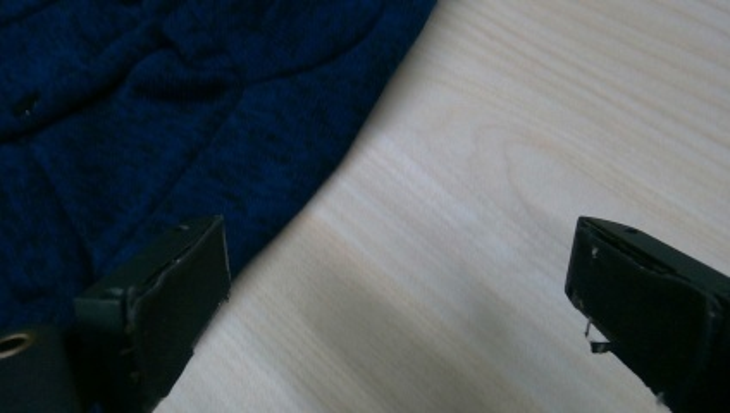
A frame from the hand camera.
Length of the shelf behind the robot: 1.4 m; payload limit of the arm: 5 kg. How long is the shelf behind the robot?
The shelf behind the robot is 1.4 m long.
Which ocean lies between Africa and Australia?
The Indian Ocean lies between Africa and Australia.
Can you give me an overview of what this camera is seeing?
The view looks down at a pale surface with a wood grain pattern. A dark blue piece of fabric with some folds covers the upper left. Two dark gripper fingers with worn edges reach in from the lower left and lower right.
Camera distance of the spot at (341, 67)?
around 15.7 centimeters
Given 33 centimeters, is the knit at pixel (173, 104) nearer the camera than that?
yes
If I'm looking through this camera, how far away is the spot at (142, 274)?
around 6.3 centimeters
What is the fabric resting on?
The fabric is lying on a light surface with a wood grain pattern.
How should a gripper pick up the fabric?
Pinch a raised fold and lift gently.
